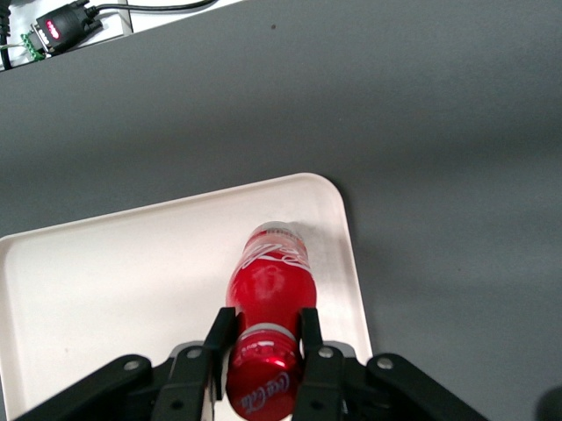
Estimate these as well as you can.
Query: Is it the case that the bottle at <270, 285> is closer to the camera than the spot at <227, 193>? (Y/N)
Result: Y
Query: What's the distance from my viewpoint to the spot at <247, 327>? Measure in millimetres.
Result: roughly 128 mm
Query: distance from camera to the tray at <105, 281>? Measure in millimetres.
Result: roughly 332 mm
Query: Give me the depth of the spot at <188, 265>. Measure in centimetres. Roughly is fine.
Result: roughly 32 cm
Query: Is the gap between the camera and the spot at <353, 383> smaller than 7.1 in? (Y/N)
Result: Y
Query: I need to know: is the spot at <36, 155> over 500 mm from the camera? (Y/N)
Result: N
